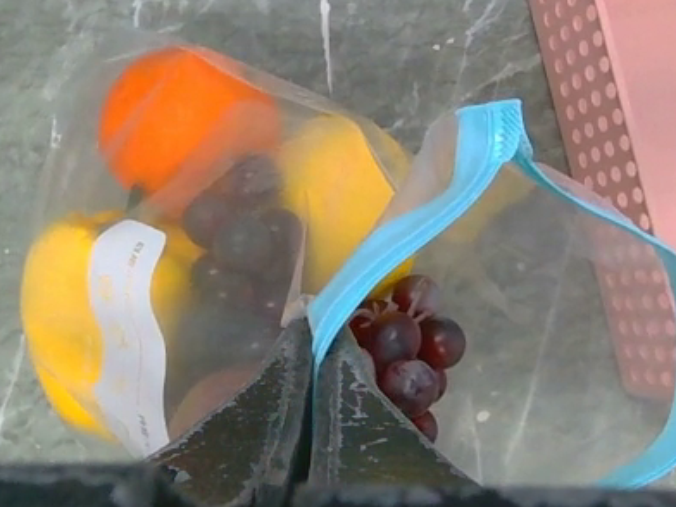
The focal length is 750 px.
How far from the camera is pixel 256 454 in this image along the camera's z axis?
0.273ft

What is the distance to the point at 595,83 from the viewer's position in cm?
41.6

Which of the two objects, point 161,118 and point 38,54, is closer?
point 161,118

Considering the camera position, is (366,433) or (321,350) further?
(321,350)

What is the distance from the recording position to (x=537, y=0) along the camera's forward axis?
1.505 ft

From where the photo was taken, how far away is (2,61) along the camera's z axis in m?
0.401

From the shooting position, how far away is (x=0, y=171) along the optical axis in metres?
0.397

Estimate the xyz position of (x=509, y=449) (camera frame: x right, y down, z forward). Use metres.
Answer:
(0.104, 0.118, 0.447)

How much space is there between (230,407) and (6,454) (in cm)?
33.8

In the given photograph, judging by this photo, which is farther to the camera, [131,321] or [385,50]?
[385,50]

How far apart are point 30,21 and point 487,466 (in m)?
0.363

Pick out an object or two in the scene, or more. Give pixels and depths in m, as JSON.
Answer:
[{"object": "white label", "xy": [125, 338], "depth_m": 0.254}]

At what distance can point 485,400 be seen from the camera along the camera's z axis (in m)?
0.447

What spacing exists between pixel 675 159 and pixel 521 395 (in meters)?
0.191

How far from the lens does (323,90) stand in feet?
1.444

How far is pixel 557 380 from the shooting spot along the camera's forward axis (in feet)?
1.504

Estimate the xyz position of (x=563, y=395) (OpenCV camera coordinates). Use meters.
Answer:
(0.140, 0.088, 0.458)

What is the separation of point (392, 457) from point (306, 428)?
0.017 metres
